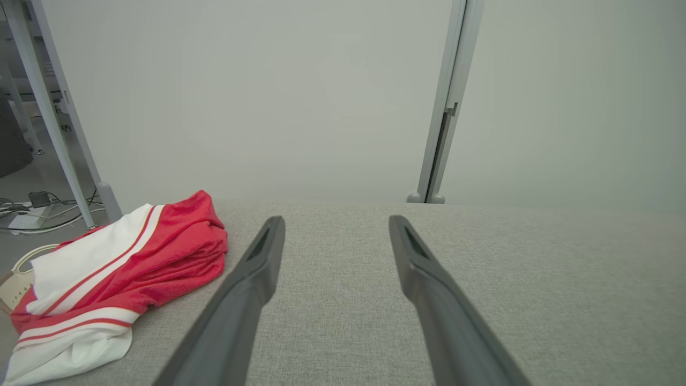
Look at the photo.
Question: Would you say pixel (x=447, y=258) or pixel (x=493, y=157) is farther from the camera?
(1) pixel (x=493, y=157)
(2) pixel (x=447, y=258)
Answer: 1

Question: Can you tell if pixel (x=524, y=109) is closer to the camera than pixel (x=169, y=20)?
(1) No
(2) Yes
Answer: 1

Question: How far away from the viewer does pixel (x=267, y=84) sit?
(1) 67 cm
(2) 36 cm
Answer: 1

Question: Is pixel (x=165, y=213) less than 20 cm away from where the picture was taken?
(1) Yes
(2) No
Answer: 2

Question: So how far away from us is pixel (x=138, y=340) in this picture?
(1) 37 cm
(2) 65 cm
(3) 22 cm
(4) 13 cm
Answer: 3

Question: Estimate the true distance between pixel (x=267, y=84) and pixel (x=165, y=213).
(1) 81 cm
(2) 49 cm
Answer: 2

